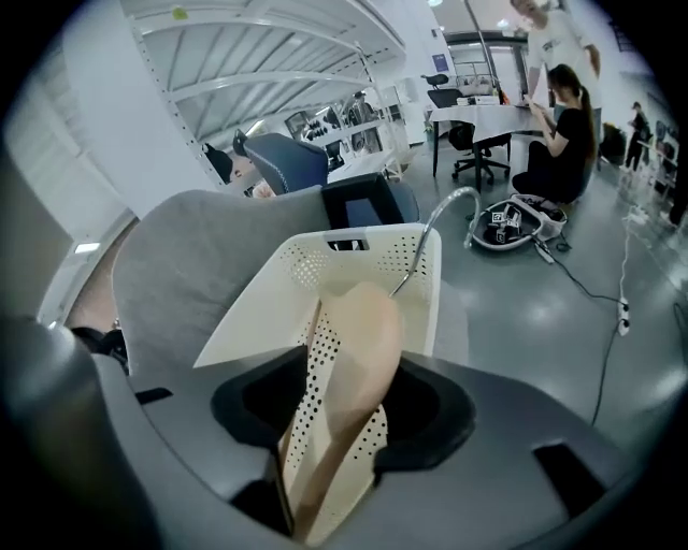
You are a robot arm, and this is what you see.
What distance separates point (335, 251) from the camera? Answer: about 255 millimetres
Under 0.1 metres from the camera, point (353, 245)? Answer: no
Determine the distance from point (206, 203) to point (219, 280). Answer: about 159 millimetres
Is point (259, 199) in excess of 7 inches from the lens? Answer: yes
